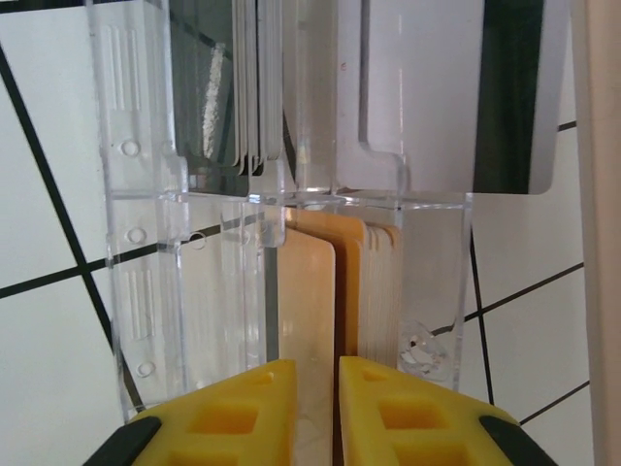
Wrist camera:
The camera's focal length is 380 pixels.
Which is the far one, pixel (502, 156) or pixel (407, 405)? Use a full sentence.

As for pixel (502, 156) and pixel (407, 405), the farther away is pixel (502, 156).

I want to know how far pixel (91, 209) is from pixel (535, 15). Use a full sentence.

Measured point to point, pixel (91, 209) and pixel (535, 15) are 16.1 cm apart.

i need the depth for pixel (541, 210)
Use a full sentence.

The z-distance from the camera to pixel (541, 210) is 25.0 cm.

